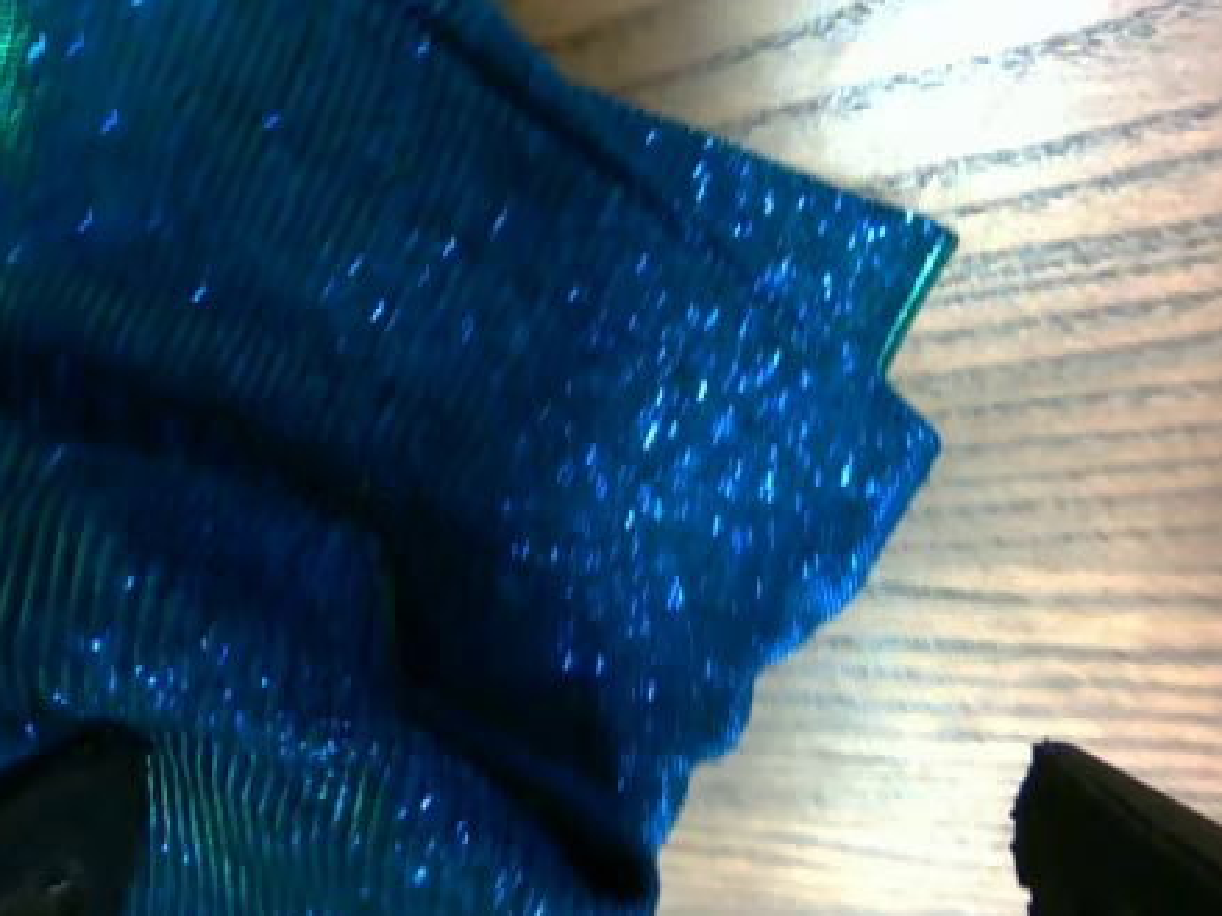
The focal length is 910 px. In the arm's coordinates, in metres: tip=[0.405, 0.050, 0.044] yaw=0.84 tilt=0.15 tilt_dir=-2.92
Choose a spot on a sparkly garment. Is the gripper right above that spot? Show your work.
Sparkly garment: pixel (299, 416)
Going straight down, the gripper lands at: (609, 574)
Gap right in the picture: about -0.045 m
Gap up in the picture: about 0.023 m
Picture right, in the arm's axes = (cos(yaw), sin(yaw)) = (cos(0.84), sin(0.84)) = (0.667, 0.745)
Picture up, in the arm's axes = (-sin(yaw), cos(yaw)) = (-0.745, 0.667)
Move = gap right * picture right + gap up * picture up = -0.045 * (0.667, 0.745) + 0.023 * (-0.745, 0.667) = (-0.047, -0.018) m
Target = tip + move = (0.405, 0.050) + (-0.047, -0.018) = (0.358, 0.032) m
Distance to move = sqrt((-0.047)^2 + (-0.018)^2) = 0.050 m
Lined up (within 0.02 m)? 0.050 >= 0.02, so no
